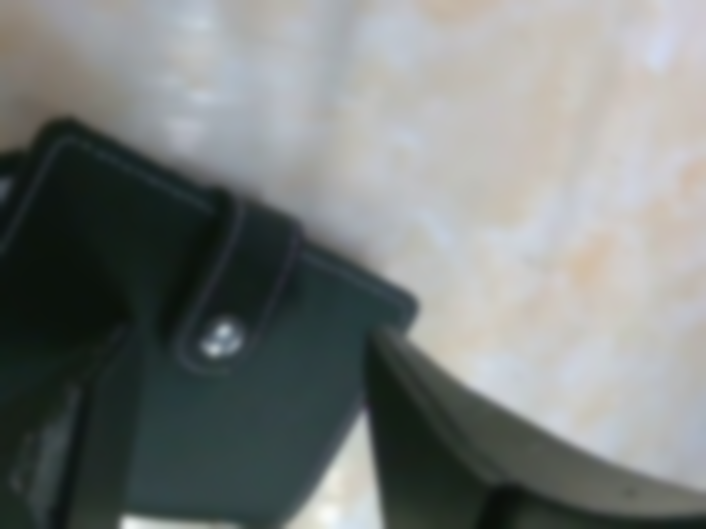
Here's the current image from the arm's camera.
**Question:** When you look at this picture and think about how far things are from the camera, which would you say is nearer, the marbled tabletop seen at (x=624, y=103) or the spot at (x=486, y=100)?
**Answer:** spot at (x=486, y=100)

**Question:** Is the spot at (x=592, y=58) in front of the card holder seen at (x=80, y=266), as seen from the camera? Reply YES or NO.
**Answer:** NO.

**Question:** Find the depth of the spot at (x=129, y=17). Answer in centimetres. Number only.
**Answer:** 13.2

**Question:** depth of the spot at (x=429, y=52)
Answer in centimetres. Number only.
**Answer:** 17.5

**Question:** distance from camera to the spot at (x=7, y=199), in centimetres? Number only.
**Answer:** 12.2

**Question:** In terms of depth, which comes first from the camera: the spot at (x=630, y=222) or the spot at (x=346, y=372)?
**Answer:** spot at (x=346, y=372)

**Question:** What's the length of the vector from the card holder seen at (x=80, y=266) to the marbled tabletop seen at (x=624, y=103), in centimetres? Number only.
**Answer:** 16.6

